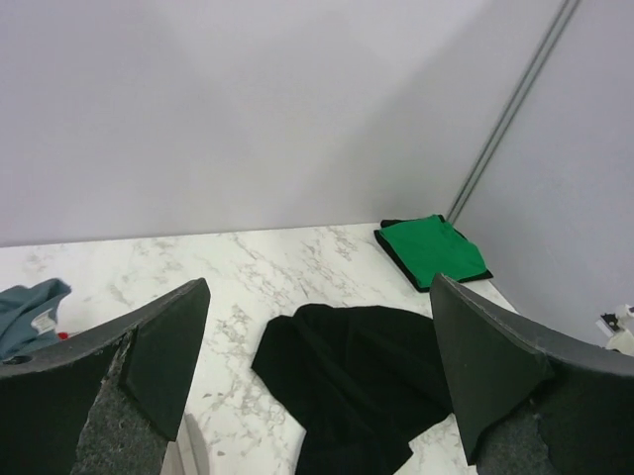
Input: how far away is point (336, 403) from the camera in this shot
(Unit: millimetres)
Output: 614 millimetres
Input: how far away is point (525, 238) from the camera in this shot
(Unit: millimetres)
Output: 1003 millimetres
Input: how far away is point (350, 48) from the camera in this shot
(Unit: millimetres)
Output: 746 millimetres
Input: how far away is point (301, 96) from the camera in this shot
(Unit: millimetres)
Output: 772 millimetres
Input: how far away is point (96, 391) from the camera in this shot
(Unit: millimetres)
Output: 76 millimetres
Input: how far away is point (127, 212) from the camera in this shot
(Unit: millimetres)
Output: 791 millimetres
